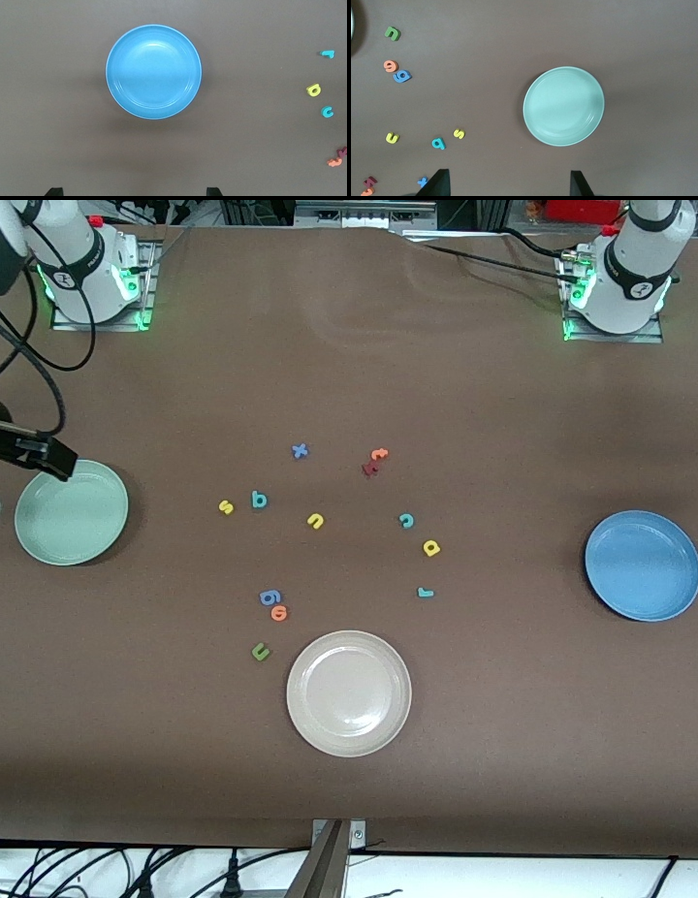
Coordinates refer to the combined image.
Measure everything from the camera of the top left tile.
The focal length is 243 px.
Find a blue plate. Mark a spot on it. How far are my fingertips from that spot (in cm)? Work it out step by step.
Where the fingertips would meet: at (135, 192), depth ~ 16.4 cm
Blue plate: at (154, 71), depth ~ 51.4 cm
Forward = object depth - fingertip depth = 51.4 - 16.4 = 35.0 cm
Right of the fingertips ~ 1.7 cm
Down from the fingertips ~ -12.6 cm
Total distance = sqrt(forward**2 + right**2 + down**2) = sqrt(35.0**2 + 1.7**2 + (-12.6)**2) = 37.2 cm
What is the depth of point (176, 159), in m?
0.582
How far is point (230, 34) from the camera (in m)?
0.499
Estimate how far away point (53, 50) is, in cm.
50.7
